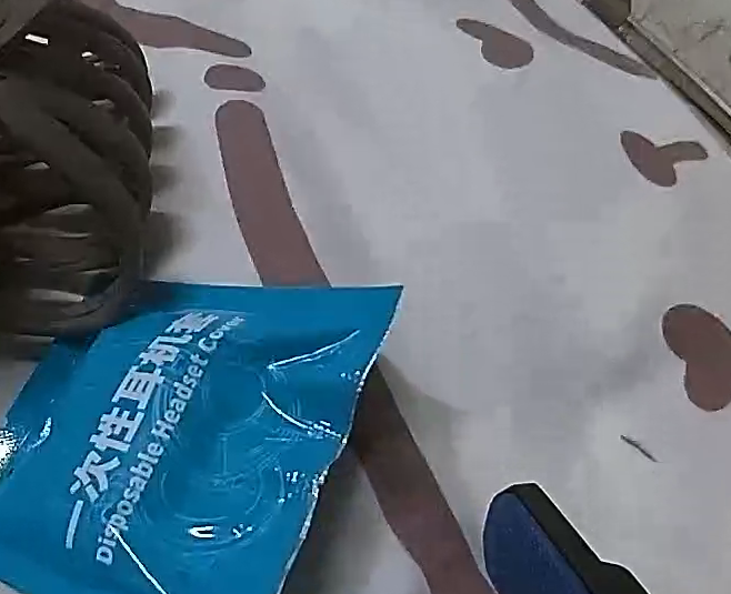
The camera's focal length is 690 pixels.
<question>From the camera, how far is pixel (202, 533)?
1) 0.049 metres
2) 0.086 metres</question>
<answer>2</answer>
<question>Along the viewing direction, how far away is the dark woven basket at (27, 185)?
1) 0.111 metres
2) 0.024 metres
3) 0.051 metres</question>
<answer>1</answer>
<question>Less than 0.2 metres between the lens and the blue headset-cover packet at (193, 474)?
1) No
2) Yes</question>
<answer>2</answer>
